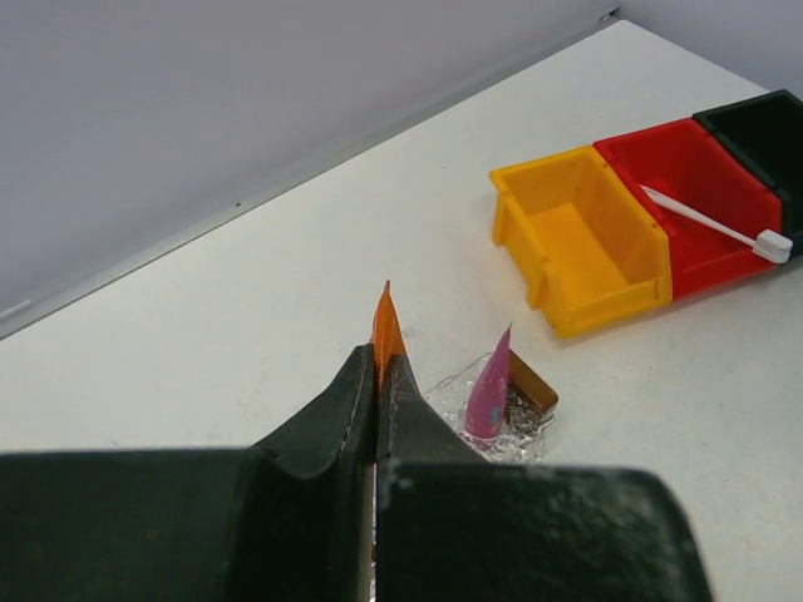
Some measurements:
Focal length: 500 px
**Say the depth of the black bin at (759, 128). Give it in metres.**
0.564 metres.

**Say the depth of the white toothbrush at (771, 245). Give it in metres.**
0.453 metres.

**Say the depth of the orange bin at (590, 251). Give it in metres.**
0.539 metres.

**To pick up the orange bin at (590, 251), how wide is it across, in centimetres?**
13.2 centimetres.

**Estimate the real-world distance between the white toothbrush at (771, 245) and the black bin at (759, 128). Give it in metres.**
0.199 metres.

